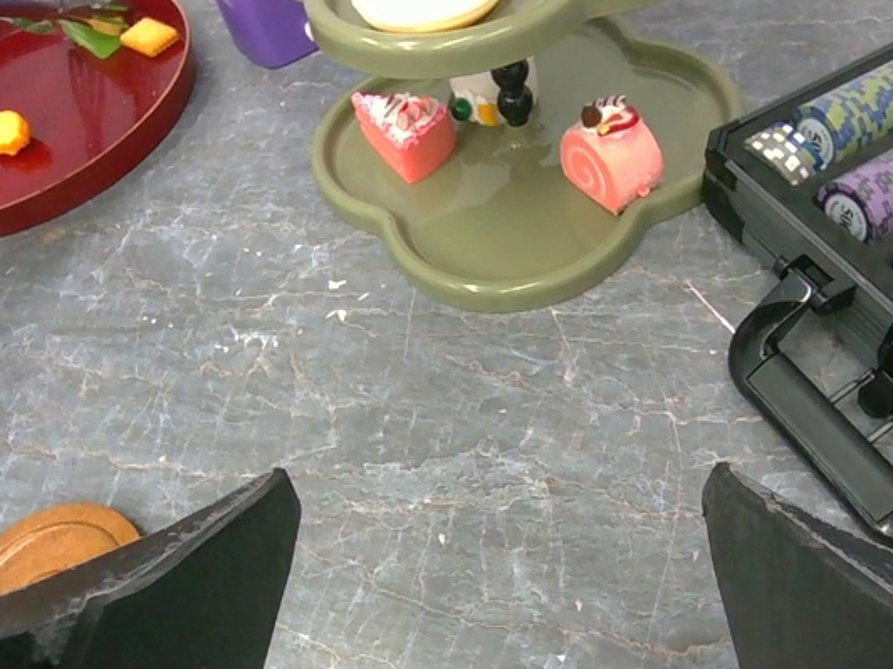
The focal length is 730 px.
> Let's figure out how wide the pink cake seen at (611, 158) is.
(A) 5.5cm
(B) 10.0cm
(A) 5.5cm
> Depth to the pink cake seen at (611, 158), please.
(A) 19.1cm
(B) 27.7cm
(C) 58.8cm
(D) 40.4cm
(D) 40.4cm
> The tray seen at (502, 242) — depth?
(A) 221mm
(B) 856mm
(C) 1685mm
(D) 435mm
(D) 435mm
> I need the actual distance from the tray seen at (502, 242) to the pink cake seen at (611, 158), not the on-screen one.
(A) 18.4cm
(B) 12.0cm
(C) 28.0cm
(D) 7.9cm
(D) 7.9cm
